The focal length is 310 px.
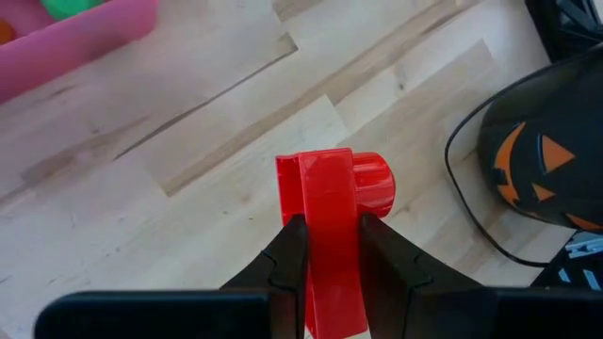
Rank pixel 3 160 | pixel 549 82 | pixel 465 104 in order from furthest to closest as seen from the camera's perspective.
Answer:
1. pixel 465 104
2. pixel 549 82
3. pixel 3 160

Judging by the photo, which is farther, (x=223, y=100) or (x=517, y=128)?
(x=517, y=128)

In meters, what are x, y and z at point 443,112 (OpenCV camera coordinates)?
(0.144, -0.062, 0.314)

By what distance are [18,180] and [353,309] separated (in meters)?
0.231

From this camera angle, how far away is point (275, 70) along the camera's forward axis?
10.04 inches

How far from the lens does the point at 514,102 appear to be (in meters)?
0.277

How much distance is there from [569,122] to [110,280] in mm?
355

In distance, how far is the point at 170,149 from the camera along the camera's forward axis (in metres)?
0.229

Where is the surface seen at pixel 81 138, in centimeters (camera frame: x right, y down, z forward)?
(-15.5, -2.3, 21.0)

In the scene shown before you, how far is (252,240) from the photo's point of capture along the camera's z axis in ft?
0.821

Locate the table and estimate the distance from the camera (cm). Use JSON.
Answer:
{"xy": [188, 188], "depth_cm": 23.3}

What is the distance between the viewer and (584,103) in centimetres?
21.7

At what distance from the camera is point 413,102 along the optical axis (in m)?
0.301

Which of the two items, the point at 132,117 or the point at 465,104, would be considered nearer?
the point at 132,117

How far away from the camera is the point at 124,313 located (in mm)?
36

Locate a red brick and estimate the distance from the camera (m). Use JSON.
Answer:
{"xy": [332, 207], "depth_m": 0.096}

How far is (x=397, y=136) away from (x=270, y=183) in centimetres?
13.2

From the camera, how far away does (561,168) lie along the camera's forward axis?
23.5 centimetres

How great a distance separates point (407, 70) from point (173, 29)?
212 mm
